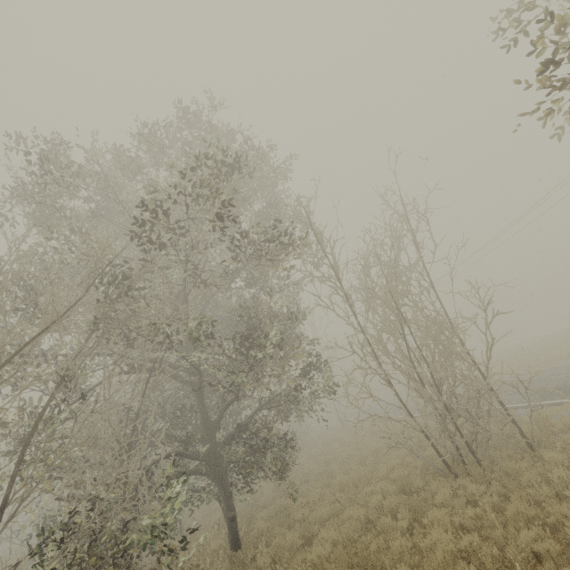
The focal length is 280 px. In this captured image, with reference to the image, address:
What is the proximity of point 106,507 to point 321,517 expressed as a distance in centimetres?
693

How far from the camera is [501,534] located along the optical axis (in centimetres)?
591

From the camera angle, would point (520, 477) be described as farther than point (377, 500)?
No

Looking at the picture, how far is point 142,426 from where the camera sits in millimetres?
12055

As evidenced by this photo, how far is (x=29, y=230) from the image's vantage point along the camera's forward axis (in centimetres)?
865

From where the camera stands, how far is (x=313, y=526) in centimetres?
973

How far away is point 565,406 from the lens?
1109cm

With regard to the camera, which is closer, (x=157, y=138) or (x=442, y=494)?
(x=442, y=494)

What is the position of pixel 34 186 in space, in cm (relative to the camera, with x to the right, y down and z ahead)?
(-847, -333, 963)

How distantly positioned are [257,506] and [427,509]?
9.90 m

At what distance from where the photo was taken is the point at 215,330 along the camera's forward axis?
42.9ft

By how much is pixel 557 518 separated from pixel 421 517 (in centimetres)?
293

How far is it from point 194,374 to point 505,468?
1084 cm

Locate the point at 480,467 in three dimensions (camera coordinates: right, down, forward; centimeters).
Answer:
(571, 532, 833)

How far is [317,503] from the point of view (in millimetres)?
11289

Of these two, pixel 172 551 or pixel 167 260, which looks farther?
pixel 167 260

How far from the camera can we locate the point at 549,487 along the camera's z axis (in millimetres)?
6863

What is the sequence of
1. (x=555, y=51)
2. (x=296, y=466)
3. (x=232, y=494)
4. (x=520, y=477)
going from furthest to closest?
(x=296, y=466), (x=232, y=494), (x=520, y=477), (x=555, y=51)

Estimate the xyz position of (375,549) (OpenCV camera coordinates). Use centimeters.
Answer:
(216, 632, 682)

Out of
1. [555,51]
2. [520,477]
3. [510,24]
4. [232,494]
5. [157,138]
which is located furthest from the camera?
[157,138]

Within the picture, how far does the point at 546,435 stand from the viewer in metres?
8.82

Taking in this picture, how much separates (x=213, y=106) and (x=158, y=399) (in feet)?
48.0
